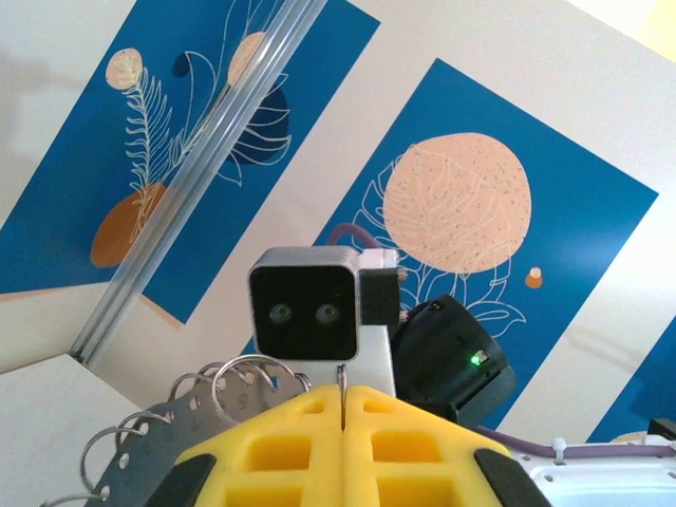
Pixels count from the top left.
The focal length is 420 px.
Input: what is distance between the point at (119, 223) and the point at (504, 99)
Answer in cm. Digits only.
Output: 63.9
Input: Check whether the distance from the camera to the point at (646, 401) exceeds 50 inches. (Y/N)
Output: N
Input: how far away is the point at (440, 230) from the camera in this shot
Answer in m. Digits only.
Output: 0.683
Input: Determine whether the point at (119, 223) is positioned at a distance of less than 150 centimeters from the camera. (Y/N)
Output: Y
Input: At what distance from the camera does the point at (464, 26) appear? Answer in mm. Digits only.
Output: 682
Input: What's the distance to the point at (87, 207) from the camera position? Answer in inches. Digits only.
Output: 21.4
